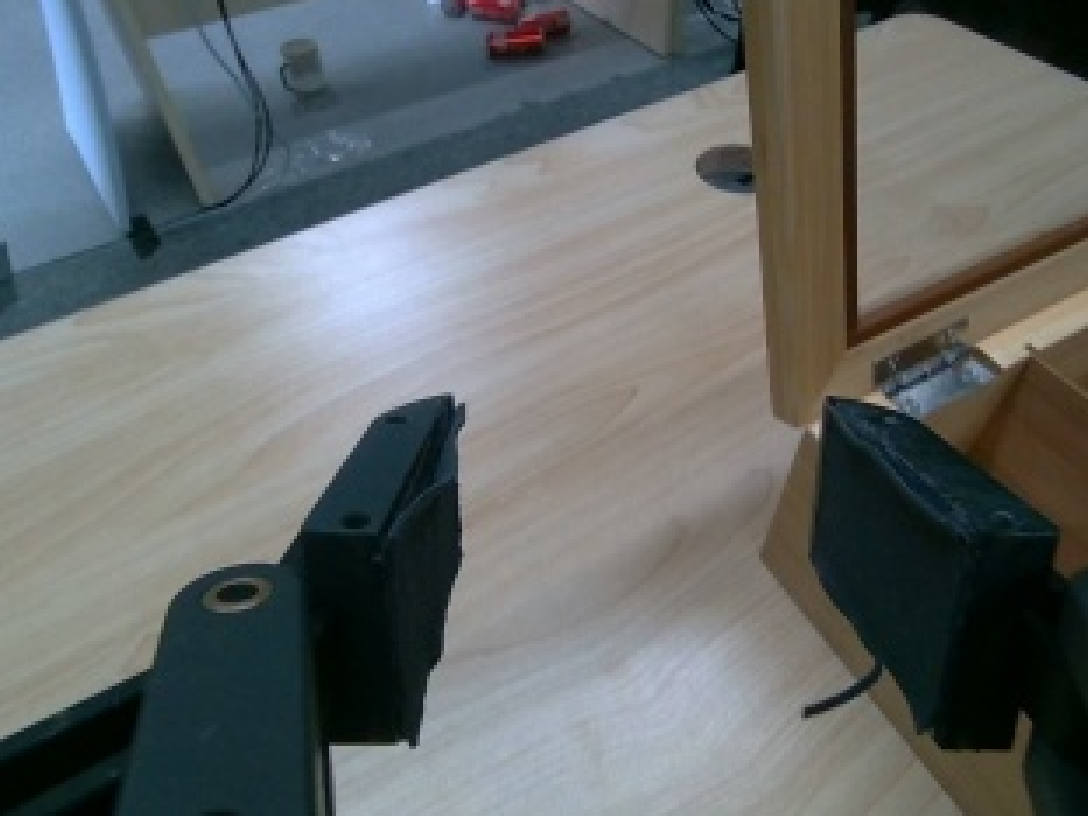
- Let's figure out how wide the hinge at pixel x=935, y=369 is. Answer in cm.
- Roughly 1.8 cm.
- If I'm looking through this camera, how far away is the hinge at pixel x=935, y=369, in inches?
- Roughly 8.9 in.
